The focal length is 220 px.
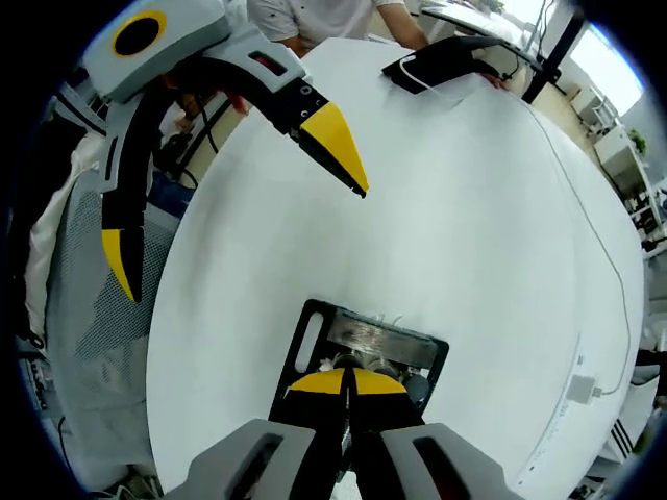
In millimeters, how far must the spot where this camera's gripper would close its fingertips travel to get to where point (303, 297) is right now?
85

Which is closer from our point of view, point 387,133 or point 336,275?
point 336,275

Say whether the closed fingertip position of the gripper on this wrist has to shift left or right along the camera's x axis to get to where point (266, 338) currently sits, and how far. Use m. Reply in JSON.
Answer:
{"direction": "left", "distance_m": 0.076}

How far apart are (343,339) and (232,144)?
265 mm

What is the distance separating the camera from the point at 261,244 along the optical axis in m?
0.202

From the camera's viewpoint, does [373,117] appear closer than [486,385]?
No

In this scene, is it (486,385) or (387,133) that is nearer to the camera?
(486,385)

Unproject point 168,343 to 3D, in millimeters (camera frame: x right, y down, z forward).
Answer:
(-205, 92, 185)

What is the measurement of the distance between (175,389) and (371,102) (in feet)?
1.443

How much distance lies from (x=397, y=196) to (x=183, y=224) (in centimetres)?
24.5

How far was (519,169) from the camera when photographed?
0.715ft

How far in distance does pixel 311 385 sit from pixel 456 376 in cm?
16.5

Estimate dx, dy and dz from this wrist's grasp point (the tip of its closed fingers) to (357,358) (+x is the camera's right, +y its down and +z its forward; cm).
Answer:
(0.5, 0.1, 1.3)

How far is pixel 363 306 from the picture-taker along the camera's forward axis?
0.626ft

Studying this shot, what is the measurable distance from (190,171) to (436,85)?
134.2 cm

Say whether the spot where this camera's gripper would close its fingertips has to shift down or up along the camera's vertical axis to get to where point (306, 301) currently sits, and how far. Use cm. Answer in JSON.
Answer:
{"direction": "up", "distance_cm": 3.0}

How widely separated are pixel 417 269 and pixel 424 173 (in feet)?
0.349

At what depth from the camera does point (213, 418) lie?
0.554 ft

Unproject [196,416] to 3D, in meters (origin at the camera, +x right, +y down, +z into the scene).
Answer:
(-0.173, 0.177, 0.168)

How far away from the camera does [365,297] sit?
0.192 m

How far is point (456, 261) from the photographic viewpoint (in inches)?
7.73

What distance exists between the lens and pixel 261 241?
0.203m

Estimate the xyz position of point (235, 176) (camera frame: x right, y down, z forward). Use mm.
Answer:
(-126, -101, 218)

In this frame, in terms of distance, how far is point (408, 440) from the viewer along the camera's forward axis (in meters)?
0.047

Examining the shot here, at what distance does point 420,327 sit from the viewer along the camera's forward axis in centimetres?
18.6
